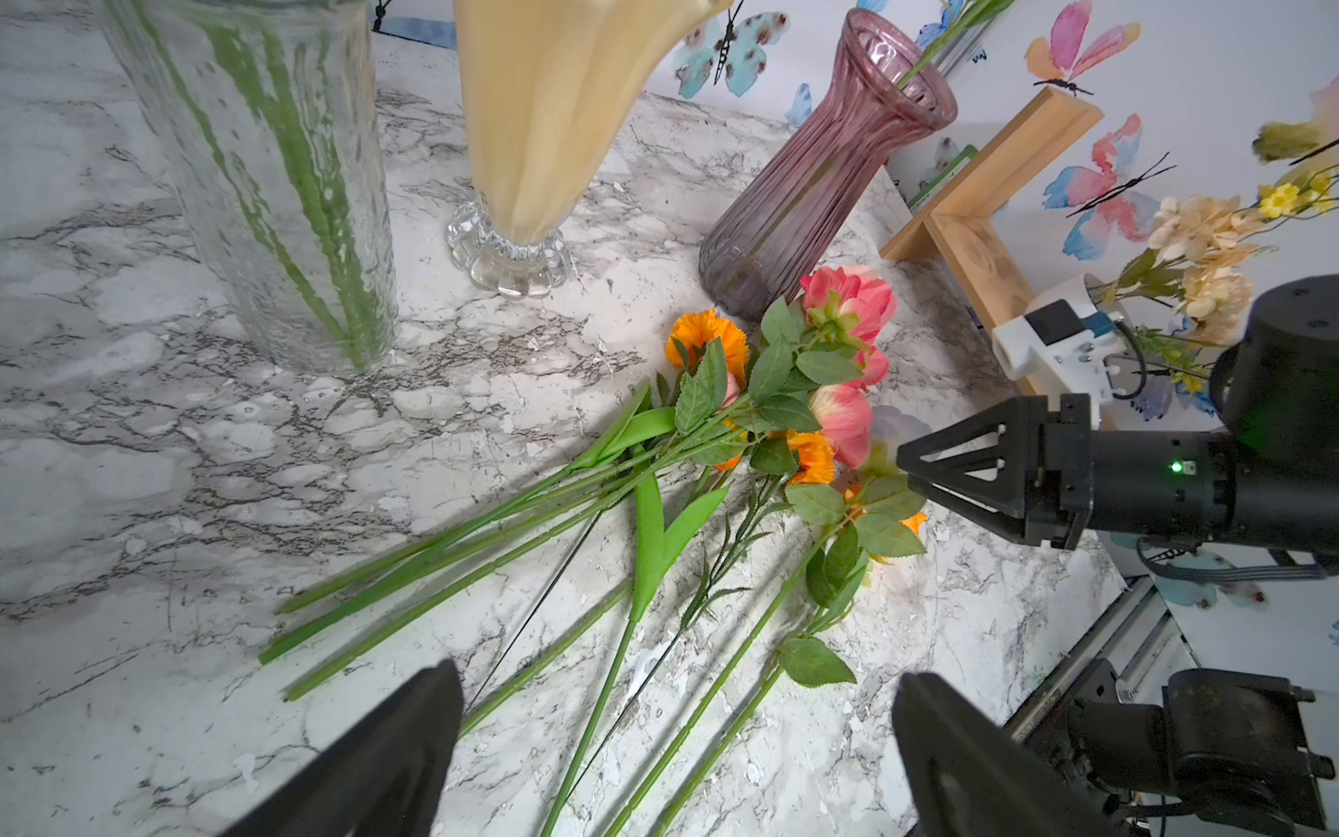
**Question:** The arm must reach the pink bloom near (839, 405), starting from the yellow vase; which direction across the image is that, right or left?
**Answer:** Right

**Question:** Using the usual image convention with the origin at the top-left corner, which has a greater row index: the yellow vase or the pink bloom?
**Answer:** The pink bloom

**Question:** By the rule that equal-sized things look smaller with distance, which of two equal-sized objects at these positions would seem largest, the yellow vase or the pink bloom?
**Answer:** The yellow vase

**Question:** If this photo were flipped top-to-bottom, would the pink bloom be to the right or left of the yellow vase?
**Answer:** Right

